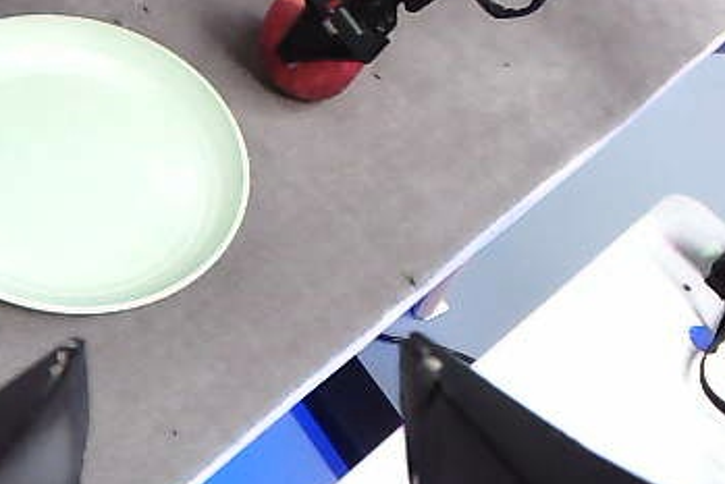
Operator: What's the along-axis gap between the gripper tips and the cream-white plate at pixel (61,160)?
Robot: ~38.6 cm
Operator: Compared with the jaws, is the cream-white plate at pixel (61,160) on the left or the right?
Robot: Left
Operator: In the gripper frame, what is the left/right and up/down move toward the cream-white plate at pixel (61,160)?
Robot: 10.4 cm to the left and 10.5 cm down
